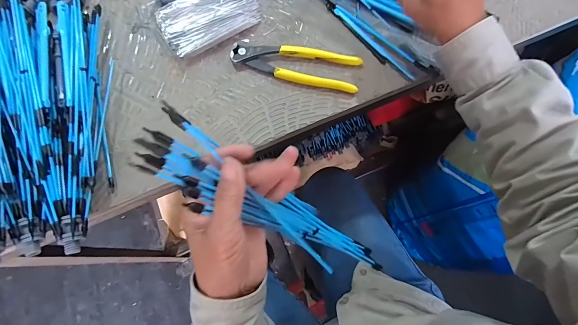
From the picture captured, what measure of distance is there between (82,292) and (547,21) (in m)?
1.33

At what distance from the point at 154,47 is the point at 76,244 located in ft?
0.86

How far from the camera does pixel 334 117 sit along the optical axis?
1.272 ft

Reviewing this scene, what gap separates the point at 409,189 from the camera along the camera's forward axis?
3.112ft

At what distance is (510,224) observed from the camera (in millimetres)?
333

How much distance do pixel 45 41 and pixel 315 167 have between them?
720 mm

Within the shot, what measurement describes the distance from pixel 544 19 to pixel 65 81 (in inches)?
24.46

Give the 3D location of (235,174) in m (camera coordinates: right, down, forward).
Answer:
(-0.039, 0.009, 0.229)

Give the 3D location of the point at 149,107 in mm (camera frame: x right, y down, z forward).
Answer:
(-177, -70, 393)

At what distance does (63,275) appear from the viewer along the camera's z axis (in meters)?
1.02

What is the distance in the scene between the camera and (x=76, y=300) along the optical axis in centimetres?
100.2

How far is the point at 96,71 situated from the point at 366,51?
353mm

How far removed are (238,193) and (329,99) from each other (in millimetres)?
211

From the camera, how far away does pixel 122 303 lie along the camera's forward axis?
102.3cm

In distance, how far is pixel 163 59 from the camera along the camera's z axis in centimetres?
41.3

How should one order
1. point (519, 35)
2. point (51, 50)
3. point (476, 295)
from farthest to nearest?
point (476, 295)
point (519, 35)
point (51, 50)

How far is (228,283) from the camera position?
230 mm

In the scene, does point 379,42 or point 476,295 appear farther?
point 476,295

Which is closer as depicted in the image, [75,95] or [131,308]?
[75,95]

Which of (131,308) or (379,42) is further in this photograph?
(131,308)

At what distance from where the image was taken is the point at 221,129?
381 mm

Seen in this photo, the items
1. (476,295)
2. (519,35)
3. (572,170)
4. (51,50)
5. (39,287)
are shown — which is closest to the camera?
(572,170)

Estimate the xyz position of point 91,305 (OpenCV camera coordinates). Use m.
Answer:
(-0.641, 0.464, 1.005)
